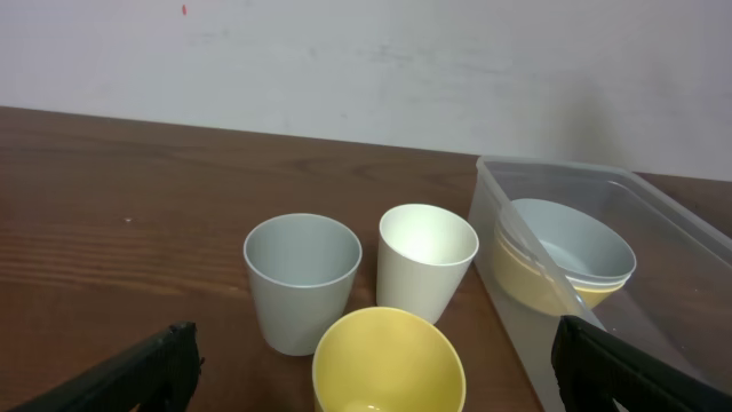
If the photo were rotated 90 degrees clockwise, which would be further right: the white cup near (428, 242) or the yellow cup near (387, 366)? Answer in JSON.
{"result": "the white cup"}
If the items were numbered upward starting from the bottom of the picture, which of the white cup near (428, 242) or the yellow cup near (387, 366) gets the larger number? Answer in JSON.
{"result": "the white cup"}
